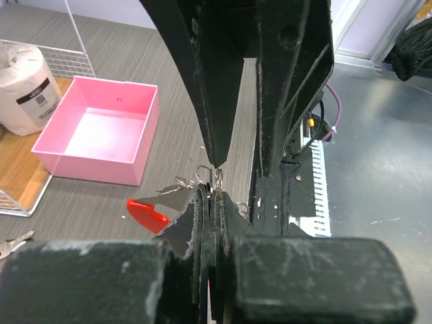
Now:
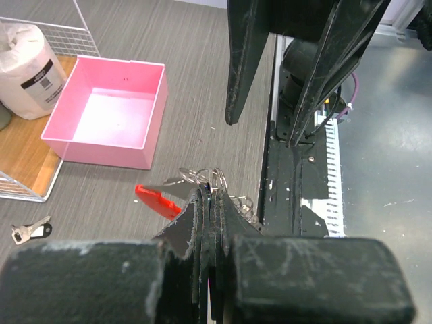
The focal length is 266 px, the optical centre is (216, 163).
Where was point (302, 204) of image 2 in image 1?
[290, 221]
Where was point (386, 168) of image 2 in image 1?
[371, 187]
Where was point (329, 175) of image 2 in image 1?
[316, 193]
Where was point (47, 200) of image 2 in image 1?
[32, 214]
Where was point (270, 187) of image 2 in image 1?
[258, 205]
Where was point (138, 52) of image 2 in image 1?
[133, 76]
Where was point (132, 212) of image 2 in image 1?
[119, 227]
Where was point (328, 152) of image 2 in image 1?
[314, 172]
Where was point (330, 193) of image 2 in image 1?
[317, 211]
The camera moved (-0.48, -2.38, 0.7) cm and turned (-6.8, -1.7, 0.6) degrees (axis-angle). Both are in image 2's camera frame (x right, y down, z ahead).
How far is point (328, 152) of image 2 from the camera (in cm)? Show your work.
Match in image 1: (314, 172)
Lens distortion: small
Corrected for the turn = (314, 172) rotated by (6.8, 1.7, -0.6) degrees = (323, 139)
Disparity in y = 139 - 152 = -13 px
Pixels from centre = 139 - 163 = -24 px
Depth = (focal length * move down - pixels from centre * move ahead) / disparity = (266 * (-2.38) - (-24) * 0.7) / (-13) = (-633.08 - (-16.8)) / (-13) = -616.28 / (-13) = 47.4 cm
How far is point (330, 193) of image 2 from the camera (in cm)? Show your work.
Match in image 1: (317, 211)
Lens distortion: small
Corrected for the turn = (317, 211) rotated by (6.8, 1.7, -0.6) degrees = (325, 178)
Disparity in y = 178 - 193 = -15 px
Pixels from centre = 178 - 163 = 15 px
Depth = (focal length * move down - pixels from centre * move ahead) / disparity = (266 * (-2.38) - 15 * 0.7) / (-15) = (-633.08 - 10.5) / (-15) = -643.58 / (-15) = 42.9 cm
